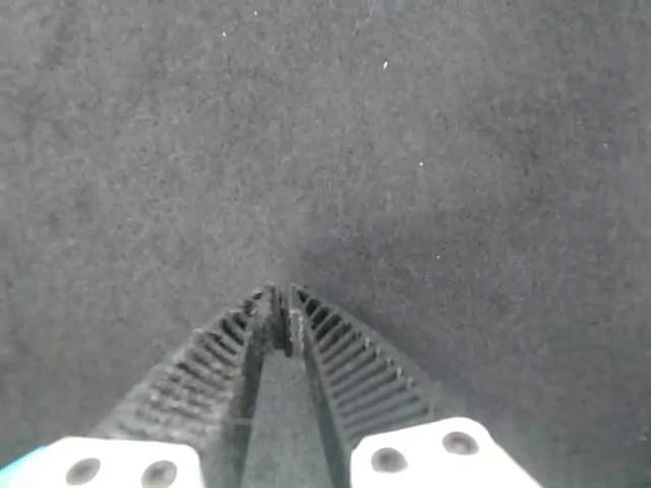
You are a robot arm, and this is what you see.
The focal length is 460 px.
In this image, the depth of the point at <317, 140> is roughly 13.5 centimetres.
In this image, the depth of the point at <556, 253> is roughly 13.5 centimetres.
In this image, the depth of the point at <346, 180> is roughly 13.5 centimetres.
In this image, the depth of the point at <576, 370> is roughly 13.6 centimetres.
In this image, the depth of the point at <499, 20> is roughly 13.5 centimetres.
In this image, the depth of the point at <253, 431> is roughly 13.4 centimetres.
